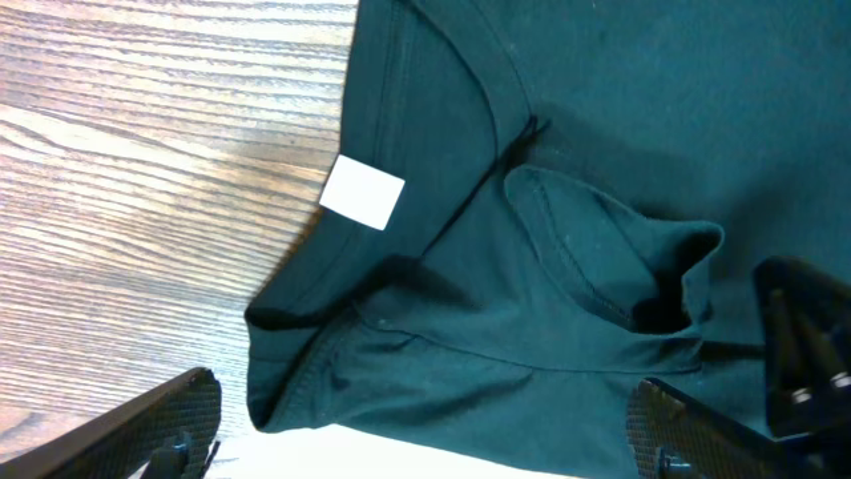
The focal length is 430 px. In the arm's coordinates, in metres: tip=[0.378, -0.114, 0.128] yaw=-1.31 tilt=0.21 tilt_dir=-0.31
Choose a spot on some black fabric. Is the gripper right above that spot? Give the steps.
Black fabric: at (462, 331)
Spot straight below the gripper: (396, 232)
Offset right in the image ≈ 0.035 m
Offset up in the image ≈ -0.055 m
Image right, in the arm's axes = (cos(yaw), sin(yaw)) = (cos(-1.31), sin(-1.31)) = (0.258, -0.966)
Image up, in the arm's axes = (-sin(yaw), cos(yaw)) = (0.966, 0.258)
Move = offset right × image right + offset up × image up = 0.035 × (0.258, -0.966) + (-0.055) × (0.966, 0.258) = (-0.044, -0.048) m
Target = tip + move = (0.378, -0.114) + (-0.044, -0.048) = (0.334, -0.162) m
Distance to move = √((-0.044)² + (-0.048)²) = 0.065 m
Lined up (within 0.02 m)? 0.065 ≥ 0.02, so no
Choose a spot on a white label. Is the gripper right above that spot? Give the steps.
White label: at (362, 190)
Spot straight below the gripper: (396, 232)
Offset right in the image ≈ -0.017 m
Offset up in the image ≈ 0.023 m
Image right, in the arm's axes = (cos(yaw), sin(yaw)) = (cos(-1.31), sin(-1.31)) = (0.258, -0.966)
Image up, in the arm's axes = (-sin(yaw), cos(yaw)) = (0.966, 0.258)
Move = offset right × image right + offset up × image up = -0.017 × (0.258, -0.966) + 0.023 × (0.966, 0.258) = (0.018, 0.022) m
Target = tip + move = (0.378, -0.114) + (0.018, 0.022) = (0.396, -0.092) m
Distance to move = √(0.018² + 0.022²) = 0.028 m
Lined up (within 0.02 m)? 0.028 ≥ 0.02, so no
